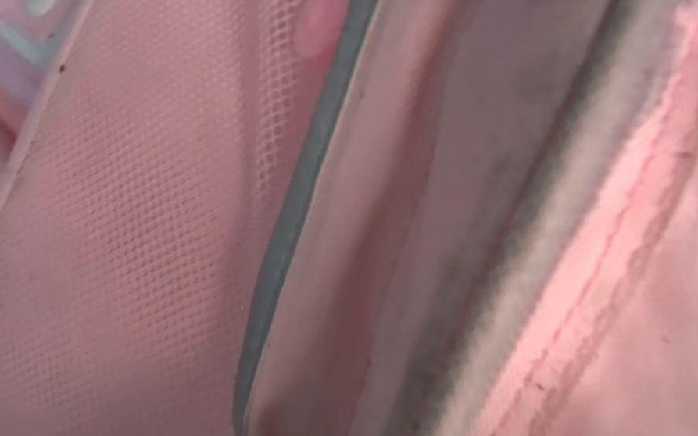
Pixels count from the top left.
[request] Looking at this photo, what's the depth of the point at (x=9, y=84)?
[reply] Maybe 0.167 metres.
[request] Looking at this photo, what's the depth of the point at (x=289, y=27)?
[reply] Maybe 0.111 metres.
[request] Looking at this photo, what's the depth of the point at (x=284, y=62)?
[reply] Maybe 0.112 metres.
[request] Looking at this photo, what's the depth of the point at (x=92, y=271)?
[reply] Maybe 0.129 metres.
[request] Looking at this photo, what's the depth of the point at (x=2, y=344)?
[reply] Maybe 0.135 metres.
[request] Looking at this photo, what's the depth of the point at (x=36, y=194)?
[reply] Maybe 0.134 metres.
